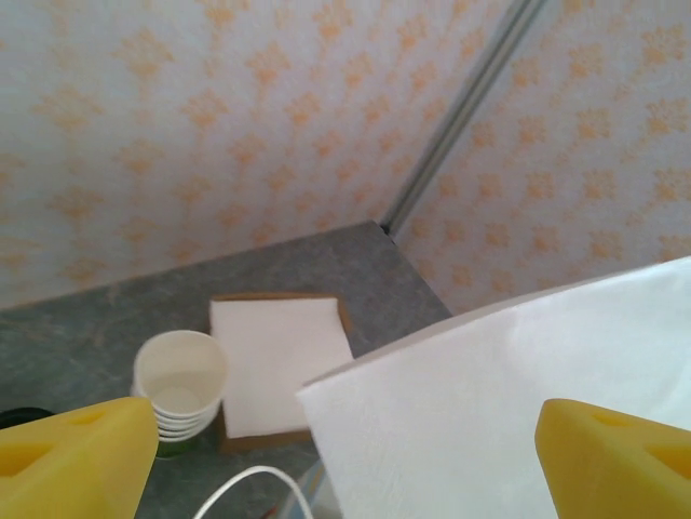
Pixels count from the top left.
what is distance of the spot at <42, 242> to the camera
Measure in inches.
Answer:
20.4 in.
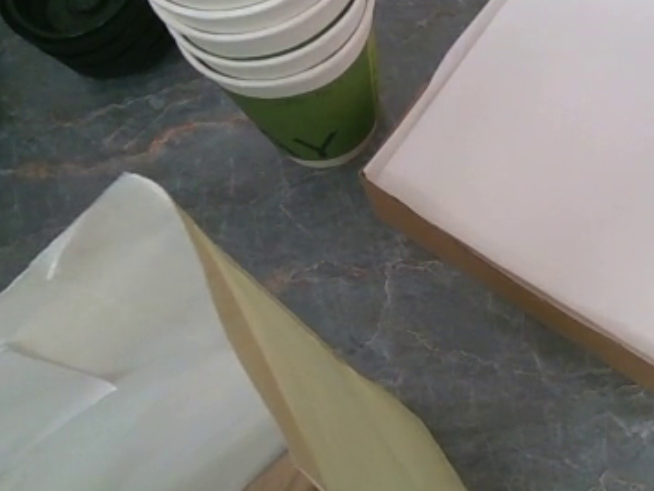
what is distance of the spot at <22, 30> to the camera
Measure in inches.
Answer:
15.9 in.
